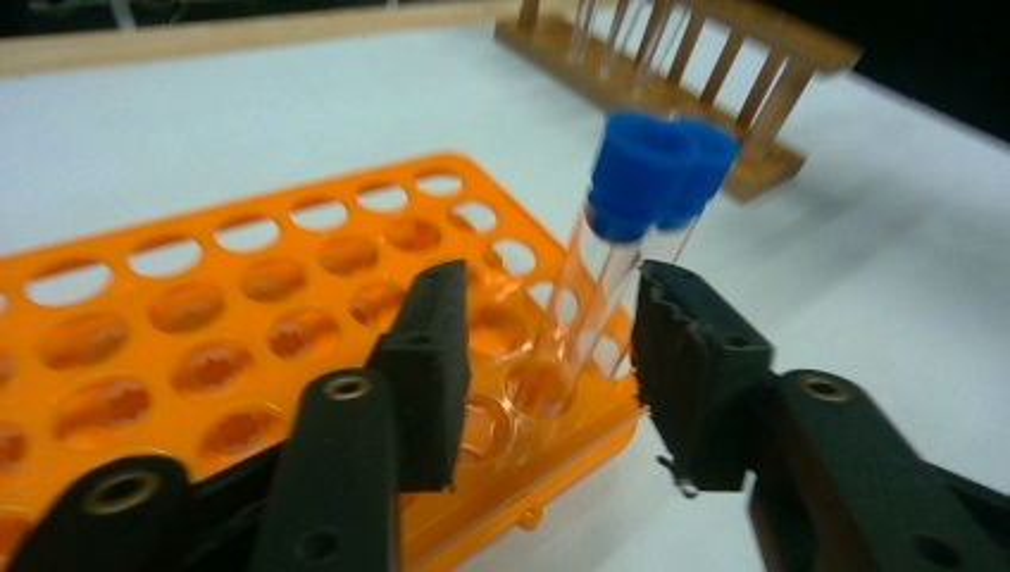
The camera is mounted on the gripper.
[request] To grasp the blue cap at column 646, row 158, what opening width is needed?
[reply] 1.4 cm
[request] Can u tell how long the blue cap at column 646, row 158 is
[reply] 2.3 cm
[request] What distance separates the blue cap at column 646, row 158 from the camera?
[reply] 8.2 cm
